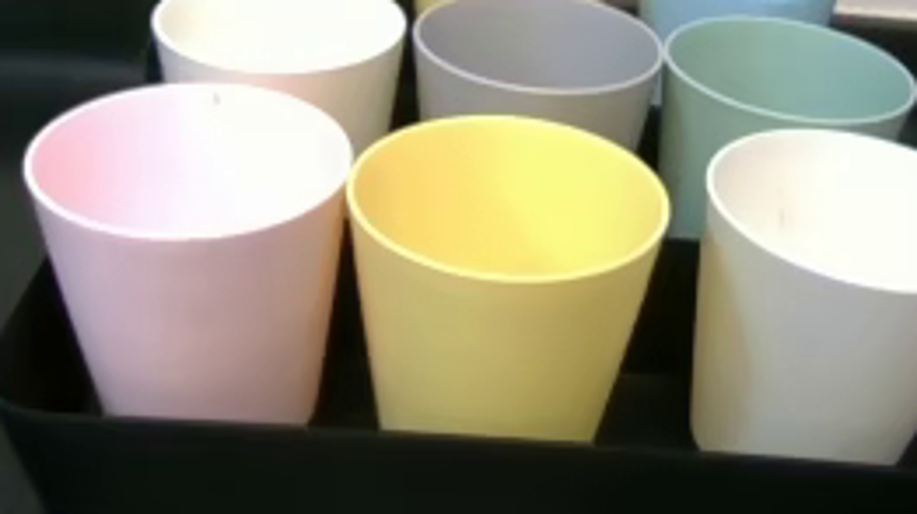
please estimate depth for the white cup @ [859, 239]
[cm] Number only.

30.6

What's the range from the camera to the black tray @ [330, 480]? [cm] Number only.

27.0

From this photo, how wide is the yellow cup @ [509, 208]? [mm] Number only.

65

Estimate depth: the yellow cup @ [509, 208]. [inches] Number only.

11.8

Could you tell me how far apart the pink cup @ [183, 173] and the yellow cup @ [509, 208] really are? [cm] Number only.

8.8

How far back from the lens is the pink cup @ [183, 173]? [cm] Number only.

30.4

